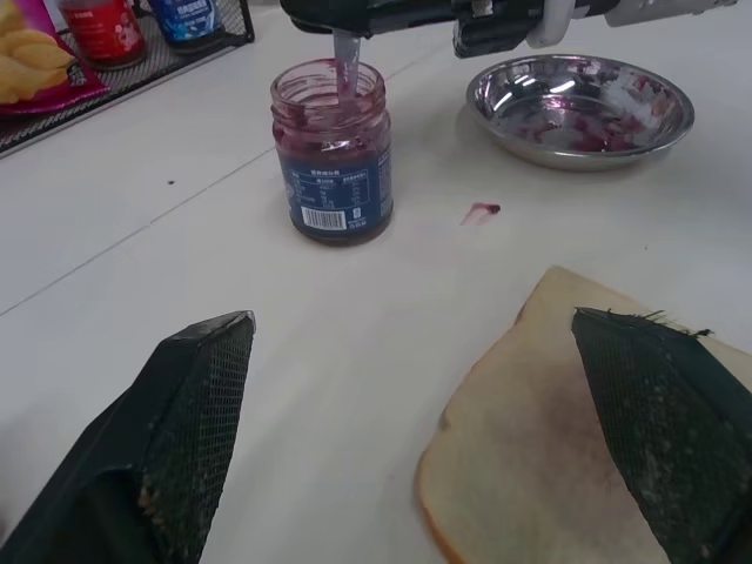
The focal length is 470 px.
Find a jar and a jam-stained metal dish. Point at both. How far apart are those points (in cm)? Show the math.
Jar: pixel (333, 141), depth ~ 20.6 cm
Jam-stained metal dish: pixel (570, 112), depth ~ 33.5 cm
Gap in the image plane ~ 17.1 cm
Depth gap = 33.5 - 20.6 = 12.9 cm
Total distance = sqrt(gap in the image plane**2 + depth gap**2) = sqrt(17.1**2 + 12.9**2) = 21.4 cm
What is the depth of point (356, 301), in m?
0.23
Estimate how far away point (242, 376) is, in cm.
9.5
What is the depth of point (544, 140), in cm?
31.6
